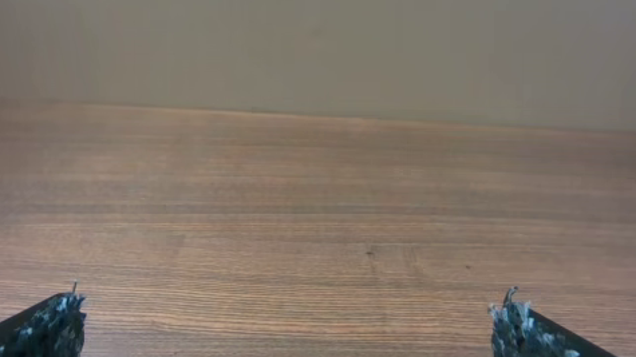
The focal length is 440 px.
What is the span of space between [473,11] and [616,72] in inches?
9.19

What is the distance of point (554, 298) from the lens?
355mm

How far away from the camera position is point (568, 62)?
60.8cm

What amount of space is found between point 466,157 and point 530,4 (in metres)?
0.216

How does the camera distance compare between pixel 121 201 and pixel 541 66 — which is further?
pixel 541 66

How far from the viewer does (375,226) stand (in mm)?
413

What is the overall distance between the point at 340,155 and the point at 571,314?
0.928 ft

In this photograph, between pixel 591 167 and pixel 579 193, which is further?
pixel 591 167

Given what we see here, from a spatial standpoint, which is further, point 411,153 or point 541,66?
point 541,66

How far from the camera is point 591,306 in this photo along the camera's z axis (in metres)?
0.350

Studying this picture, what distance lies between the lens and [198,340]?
0.289 meters

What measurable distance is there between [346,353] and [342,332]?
1.7 centimetres

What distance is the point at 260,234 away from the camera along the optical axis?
0.388 metres

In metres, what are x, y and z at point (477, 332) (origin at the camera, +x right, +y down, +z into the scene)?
(0.113, 0.110, 0.318)

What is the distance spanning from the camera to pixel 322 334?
30.3cm

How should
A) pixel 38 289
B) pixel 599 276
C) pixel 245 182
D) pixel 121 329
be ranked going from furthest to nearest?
pixel 245 182, pixel 599 276, pixel 38 289, pixel 121 329

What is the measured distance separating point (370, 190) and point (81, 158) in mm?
323

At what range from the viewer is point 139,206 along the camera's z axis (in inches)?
16.04

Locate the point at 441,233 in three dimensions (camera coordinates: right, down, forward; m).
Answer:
(0.115, 0.051, 0.414)

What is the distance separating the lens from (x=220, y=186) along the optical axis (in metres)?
0.449

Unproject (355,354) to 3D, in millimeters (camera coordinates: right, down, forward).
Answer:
(24, 117, 292)

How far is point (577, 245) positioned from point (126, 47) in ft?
1.881

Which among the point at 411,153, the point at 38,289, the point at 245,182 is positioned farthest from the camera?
the point at 411,153
